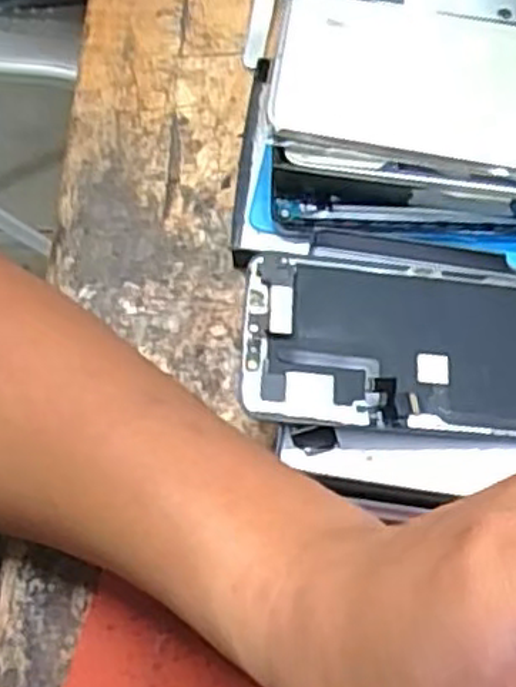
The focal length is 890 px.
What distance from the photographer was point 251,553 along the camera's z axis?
238mm

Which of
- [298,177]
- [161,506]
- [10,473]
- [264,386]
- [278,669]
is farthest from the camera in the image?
[298,177]

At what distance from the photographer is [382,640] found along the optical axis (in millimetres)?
190

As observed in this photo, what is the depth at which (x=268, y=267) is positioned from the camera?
338 millimetres

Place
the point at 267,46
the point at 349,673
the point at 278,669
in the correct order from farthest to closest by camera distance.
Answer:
the point at 267,46, the point at 278,669, the point at 349,673

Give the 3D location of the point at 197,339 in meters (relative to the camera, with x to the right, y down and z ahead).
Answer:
(-0.024, -0.002, 0.369)

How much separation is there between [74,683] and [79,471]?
0.093 metres

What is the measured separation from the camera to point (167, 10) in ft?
1.417

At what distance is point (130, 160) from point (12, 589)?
0.185m

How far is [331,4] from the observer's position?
1.264 ft

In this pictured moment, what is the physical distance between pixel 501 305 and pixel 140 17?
0.224 meters

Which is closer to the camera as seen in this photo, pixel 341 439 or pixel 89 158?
pixel 341 439

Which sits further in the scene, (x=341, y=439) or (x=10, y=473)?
(x=341, y=439)

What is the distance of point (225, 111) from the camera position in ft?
1.354

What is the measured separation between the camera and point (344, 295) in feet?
1.120

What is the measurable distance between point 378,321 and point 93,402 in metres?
0.115

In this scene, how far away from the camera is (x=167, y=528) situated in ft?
0.814

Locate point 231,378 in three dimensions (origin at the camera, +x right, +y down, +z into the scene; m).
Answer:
(-0.010, 0.014, 0.366)

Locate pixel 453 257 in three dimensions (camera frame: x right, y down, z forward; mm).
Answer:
(80, -35, 354)

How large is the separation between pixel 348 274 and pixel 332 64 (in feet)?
0.312

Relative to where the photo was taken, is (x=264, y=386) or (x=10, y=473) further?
(x=264, y=386)

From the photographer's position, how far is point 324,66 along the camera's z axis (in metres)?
0.374
